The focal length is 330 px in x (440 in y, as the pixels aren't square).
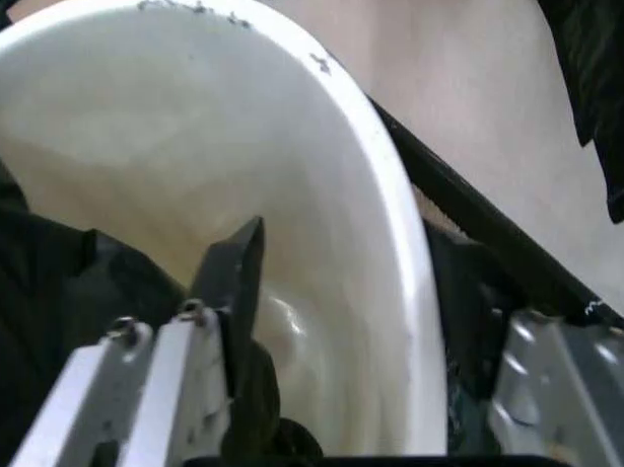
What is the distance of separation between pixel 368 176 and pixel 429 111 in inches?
8.78

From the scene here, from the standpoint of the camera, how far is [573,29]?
0.175 metres

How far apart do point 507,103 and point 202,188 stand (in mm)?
220

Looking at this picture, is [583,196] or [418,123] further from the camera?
[418,123]

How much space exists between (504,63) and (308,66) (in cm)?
18.1

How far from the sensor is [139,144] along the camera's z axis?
0.556 ft

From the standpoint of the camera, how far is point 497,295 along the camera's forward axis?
82 mm

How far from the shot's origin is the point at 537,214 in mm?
273

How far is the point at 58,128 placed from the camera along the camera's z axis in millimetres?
154

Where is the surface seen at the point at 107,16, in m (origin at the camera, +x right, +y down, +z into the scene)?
(-0.085, -0.068, 0.134)

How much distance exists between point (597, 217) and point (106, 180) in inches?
12.64

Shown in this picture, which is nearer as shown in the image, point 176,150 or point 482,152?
point 176,150

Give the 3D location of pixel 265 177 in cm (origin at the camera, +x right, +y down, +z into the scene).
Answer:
(-2.5, -2.2, 17.3)

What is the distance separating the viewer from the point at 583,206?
0.788ft

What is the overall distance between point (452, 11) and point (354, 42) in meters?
0.113

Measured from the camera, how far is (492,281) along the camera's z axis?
8.5cm

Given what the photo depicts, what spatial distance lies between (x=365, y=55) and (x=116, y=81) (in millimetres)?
244

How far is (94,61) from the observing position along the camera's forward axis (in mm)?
144

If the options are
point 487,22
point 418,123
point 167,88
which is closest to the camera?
point 167,88

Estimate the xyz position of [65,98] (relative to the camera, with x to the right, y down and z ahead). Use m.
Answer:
(-0.115, -0.047, 0.149)

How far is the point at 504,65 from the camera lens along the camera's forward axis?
23.1cm

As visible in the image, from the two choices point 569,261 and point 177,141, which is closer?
point 177,141

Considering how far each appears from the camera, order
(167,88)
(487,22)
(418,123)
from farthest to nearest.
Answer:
(418,123) > (487,22) > (167,88)
